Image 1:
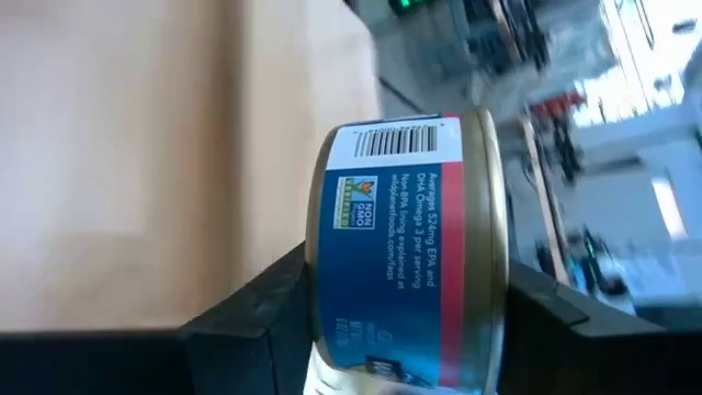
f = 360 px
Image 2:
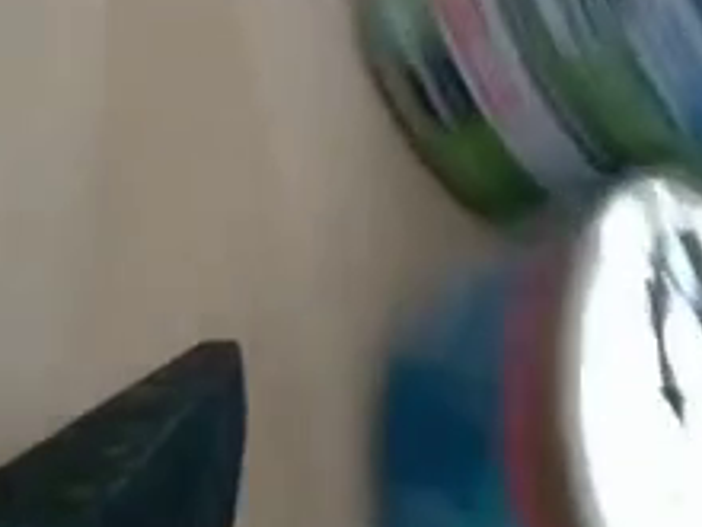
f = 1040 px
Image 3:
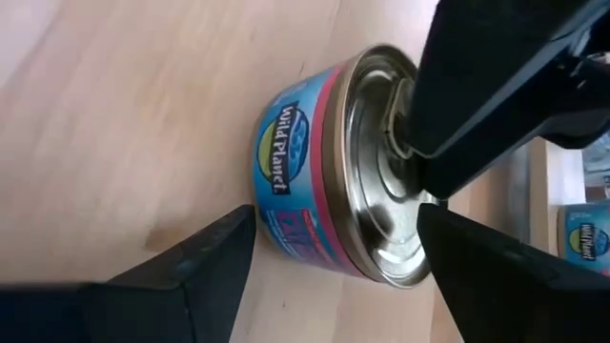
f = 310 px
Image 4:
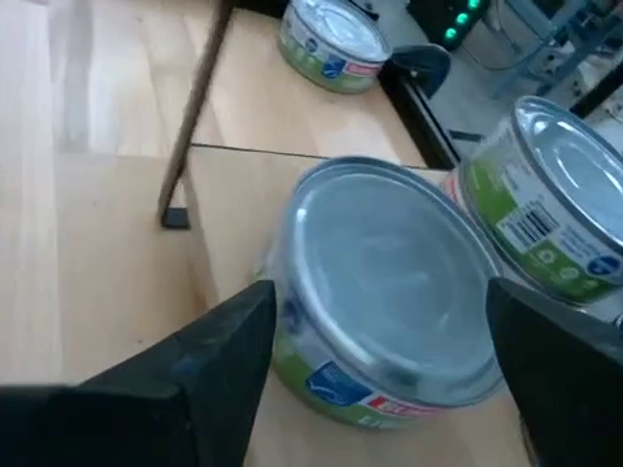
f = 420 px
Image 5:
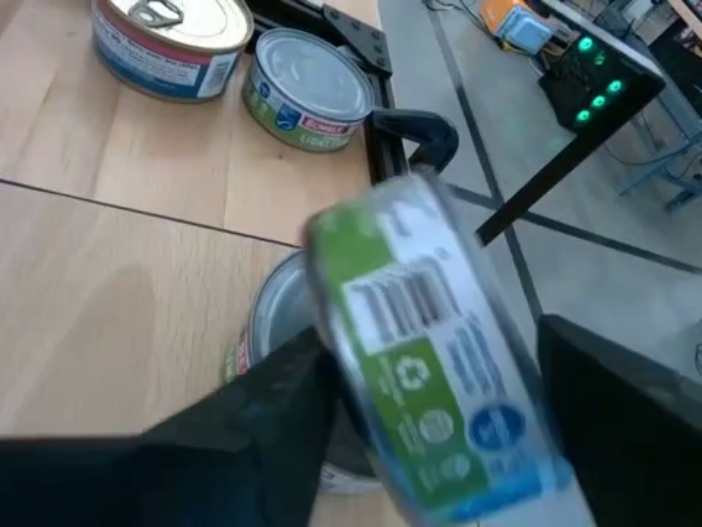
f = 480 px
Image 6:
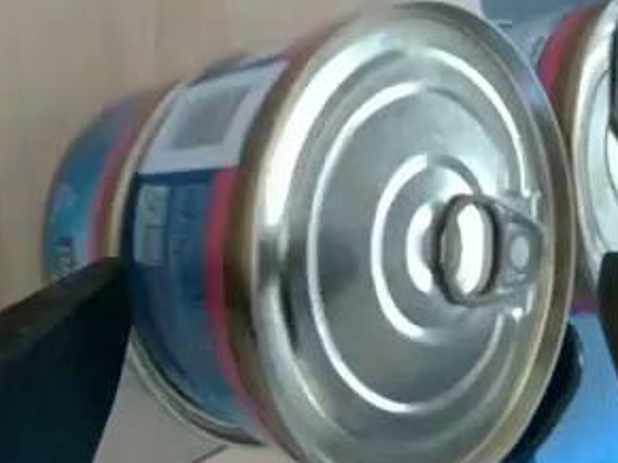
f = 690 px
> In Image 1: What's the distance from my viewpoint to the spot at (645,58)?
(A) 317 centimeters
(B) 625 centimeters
A
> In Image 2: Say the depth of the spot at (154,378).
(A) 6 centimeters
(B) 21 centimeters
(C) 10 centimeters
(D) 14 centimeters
C
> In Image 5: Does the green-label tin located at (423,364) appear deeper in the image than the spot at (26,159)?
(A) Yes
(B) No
B
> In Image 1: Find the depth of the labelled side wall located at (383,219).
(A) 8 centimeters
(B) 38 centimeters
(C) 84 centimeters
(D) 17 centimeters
A
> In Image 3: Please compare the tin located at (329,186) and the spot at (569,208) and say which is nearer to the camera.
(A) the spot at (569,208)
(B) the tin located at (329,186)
B
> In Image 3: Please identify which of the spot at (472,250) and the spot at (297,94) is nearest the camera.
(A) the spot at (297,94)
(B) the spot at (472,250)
B
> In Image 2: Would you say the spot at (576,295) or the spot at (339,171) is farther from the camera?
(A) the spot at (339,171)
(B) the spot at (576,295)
A
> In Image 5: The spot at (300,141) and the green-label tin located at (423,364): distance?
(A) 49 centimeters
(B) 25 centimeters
B
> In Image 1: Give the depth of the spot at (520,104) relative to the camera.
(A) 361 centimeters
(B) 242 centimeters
A
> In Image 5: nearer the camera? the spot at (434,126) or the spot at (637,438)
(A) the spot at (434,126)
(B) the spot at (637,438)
B
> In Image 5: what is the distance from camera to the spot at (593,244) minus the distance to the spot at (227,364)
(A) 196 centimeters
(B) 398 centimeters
A
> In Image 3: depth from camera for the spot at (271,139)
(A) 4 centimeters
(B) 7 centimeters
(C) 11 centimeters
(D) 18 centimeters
C
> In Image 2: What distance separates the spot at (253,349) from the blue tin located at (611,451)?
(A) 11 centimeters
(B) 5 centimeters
B
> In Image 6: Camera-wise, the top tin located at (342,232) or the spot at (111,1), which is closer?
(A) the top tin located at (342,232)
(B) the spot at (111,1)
A
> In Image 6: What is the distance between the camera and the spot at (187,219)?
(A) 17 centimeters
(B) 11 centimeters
B
